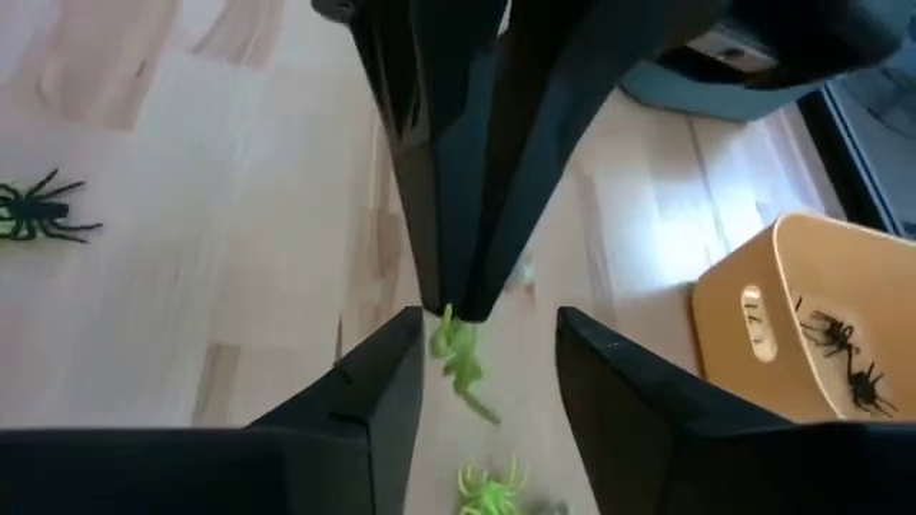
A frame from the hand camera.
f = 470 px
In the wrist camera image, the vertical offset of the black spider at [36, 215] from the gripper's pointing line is 13 millimetres up.
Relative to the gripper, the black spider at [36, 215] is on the left.
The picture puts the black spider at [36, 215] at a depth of 154 millimetres.
